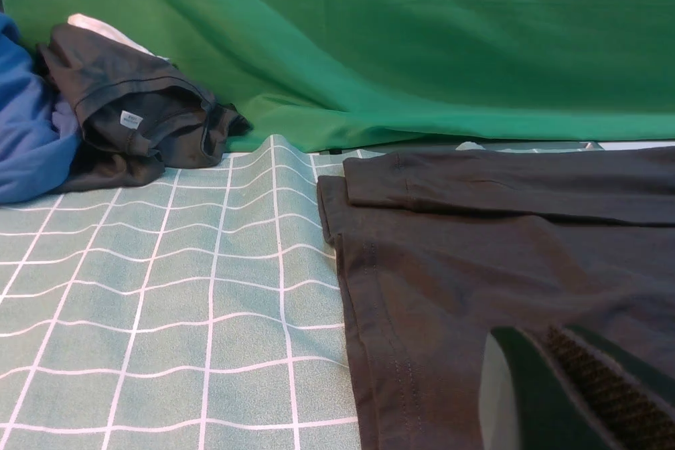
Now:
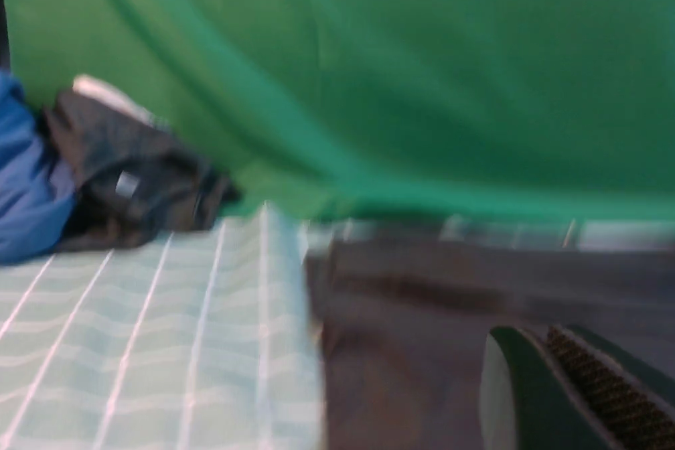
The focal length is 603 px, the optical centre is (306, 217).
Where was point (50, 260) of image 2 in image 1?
[60, 199]
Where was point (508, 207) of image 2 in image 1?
[521, 127]
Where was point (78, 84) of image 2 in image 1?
[73, 19]
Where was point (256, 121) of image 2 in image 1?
[258, 50]
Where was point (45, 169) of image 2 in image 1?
[46, 108]
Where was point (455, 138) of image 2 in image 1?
[465, 58]
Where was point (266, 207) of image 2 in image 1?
[273, 140]
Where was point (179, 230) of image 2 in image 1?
[186, 166]
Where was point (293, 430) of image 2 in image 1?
[313, 347]
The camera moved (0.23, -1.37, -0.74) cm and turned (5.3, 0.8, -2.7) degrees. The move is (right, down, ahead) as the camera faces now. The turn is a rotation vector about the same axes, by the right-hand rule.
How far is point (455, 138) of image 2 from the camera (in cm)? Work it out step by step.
Same point in image 1: (465, 58)
Lens distortion: small
With the camera's turn undone = (465, 58) rotated by (-5.3, -0.8, 2.7) degrees = (459, 124)
Shift in y = 124 − 138 = -14 px
Pixels from centre = 124 − 217 = -93 px
Depth = (focal length × move down − pixels from centre × move ahead) / shift = (603 × (-1.37) − (-93) × (-0.74)) / (-14) = (-826.11 − 68.82) / (-14) = -894.93 / (-14) = 63.9 cm
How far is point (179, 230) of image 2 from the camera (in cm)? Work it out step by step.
Same point in image 1: (186, 166)
Lens distortion: small
With the camera's turn undone = (186, 166) rotated by (-5.3, -0.8, 2.7) degrees = (179, 216)
Shift in y = 216 − 230 = -14 px
Pixels from centre = 216 − 217 = -1 px
Depth = (focal length × move down − pixels from centre × move ahead) / shift = (603 × (-1.37) − (-1) × (-0.74)) / (-14) = (-826.11 − 0.74) / (-14) = -826.85 / (-14) = 59.1 cm
